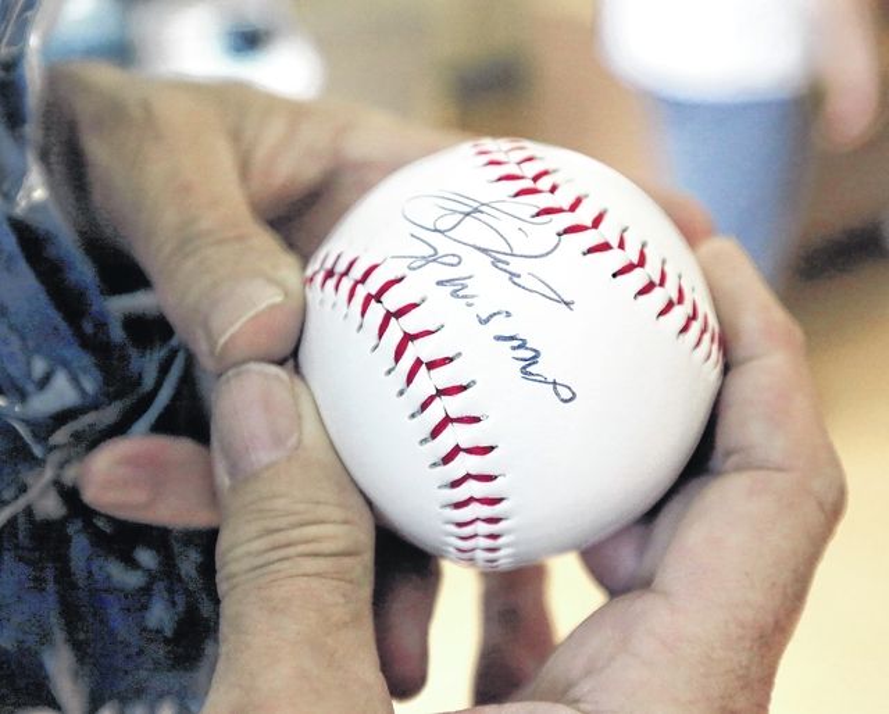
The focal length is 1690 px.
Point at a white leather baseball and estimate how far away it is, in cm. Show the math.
Position in the image: (511, 352)
Opposite edges: (420, 160), (595, 539)
Size in pixels = √((595 − 420)² + (539 − 160)²) = 417 px
True size ≈ 7.3 cm
Distance = focal length × true size ÷ size in pixels = 1690 × 7.3 ÷ 417 = 29.6 cm
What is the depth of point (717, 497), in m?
0.31
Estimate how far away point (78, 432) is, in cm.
34.1
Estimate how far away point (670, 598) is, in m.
0.29
